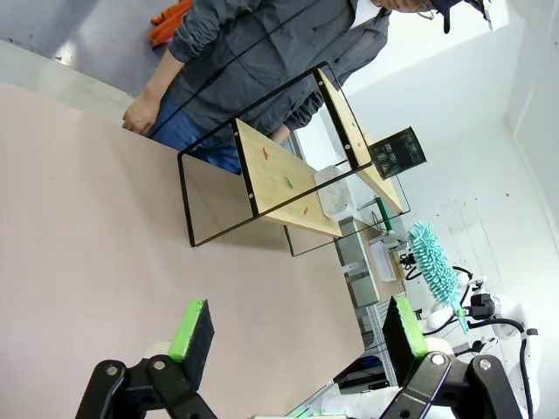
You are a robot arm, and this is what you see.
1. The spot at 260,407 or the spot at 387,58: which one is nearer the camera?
the spot at 260,407
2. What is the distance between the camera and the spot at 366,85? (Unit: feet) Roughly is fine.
8ft
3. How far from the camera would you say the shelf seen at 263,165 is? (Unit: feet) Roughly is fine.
2ft
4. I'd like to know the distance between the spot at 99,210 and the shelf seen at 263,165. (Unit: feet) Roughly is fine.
1ft
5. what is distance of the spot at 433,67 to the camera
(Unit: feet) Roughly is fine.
8ft
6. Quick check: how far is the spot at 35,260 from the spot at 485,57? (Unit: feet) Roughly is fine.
11ft
